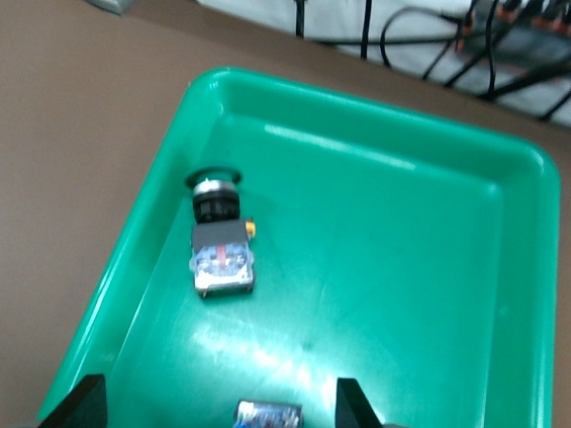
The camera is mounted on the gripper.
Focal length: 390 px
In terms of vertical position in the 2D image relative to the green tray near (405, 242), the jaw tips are further down.
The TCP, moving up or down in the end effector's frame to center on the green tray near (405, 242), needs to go 5 centimetres up.
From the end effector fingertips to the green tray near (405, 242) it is 16 centimetres.
